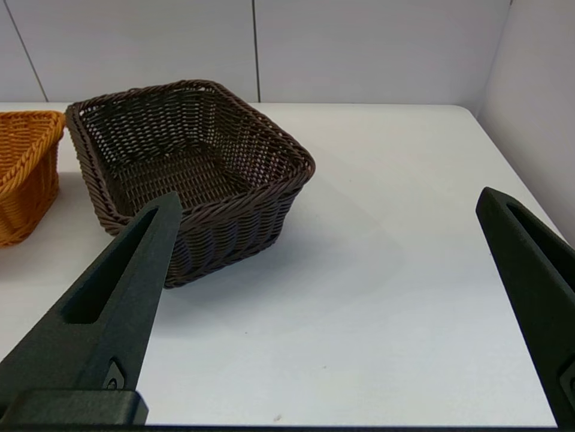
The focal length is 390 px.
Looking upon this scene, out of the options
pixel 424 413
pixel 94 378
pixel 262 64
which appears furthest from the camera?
pixel 262 64

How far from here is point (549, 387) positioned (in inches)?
3.41

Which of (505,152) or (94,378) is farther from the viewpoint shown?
(505,152)

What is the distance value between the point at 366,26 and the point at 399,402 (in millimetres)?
564

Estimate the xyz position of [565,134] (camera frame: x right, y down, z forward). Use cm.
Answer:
(35.5, -10.4, 48.7)

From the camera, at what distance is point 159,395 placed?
0.986ft

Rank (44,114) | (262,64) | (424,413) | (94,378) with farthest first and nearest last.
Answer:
(262,64) → (44,114) → (424,413) → (94,378)

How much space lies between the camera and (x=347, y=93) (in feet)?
2.31

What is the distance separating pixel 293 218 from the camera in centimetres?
46.3

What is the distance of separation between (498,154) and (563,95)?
114mm

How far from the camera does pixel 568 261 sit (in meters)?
0.09

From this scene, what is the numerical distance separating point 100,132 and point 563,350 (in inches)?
20.33

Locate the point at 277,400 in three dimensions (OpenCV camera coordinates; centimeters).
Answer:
(-0.8, 14.2, 29.7)

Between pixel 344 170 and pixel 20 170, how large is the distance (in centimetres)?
38.1

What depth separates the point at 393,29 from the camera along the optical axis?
629 millimetres

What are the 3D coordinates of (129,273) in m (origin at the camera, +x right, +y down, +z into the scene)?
(-0.035, 0.013, 0.086)

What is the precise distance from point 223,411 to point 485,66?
678 mm

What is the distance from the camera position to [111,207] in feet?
1.08

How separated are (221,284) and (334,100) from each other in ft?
1.50

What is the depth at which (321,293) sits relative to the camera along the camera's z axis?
377 mm

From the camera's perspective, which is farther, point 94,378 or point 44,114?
point 44,114

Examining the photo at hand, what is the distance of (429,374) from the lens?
0.31 metres

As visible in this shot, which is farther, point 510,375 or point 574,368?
point 510,375
